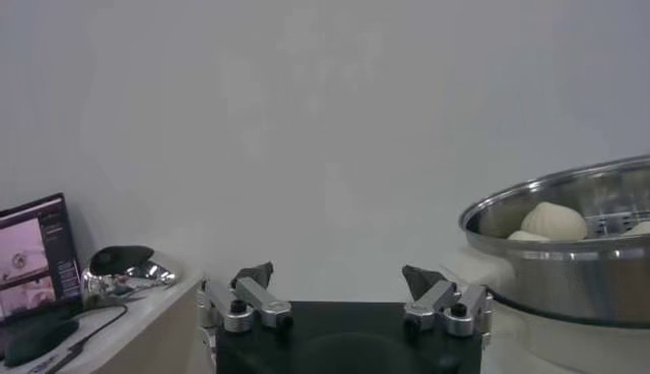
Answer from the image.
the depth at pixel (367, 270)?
Approximately 714mm.

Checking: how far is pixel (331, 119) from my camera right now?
Approximately 685mm.

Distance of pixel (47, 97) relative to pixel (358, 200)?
Approximately 689mm.

